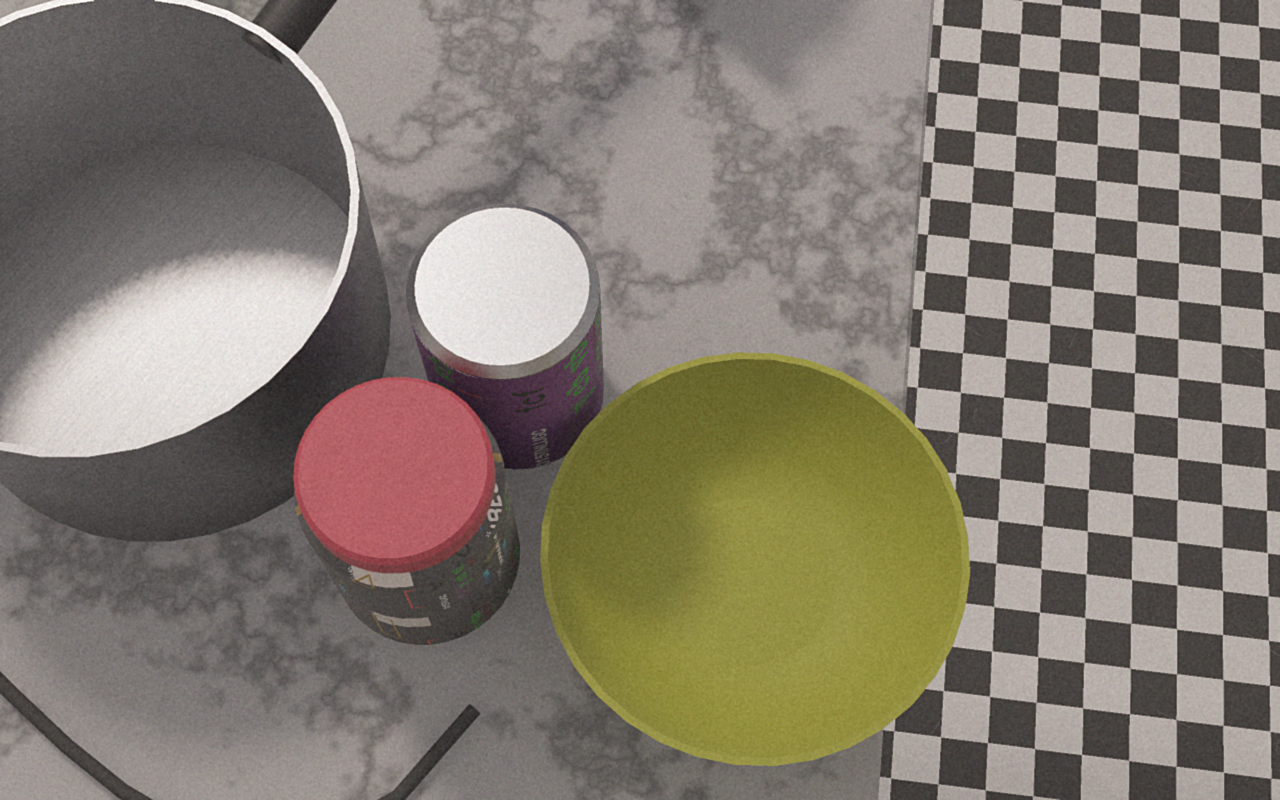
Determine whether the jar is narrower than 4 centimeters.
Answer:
no
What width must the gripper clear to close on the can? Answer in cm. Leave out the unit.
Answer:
7.1
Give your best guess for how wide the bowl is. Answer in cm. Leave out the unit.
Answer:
16.8
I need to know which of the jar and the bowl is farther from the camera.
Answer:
bowl
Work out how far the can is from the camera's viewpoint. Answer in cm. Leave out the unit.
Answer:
62.2
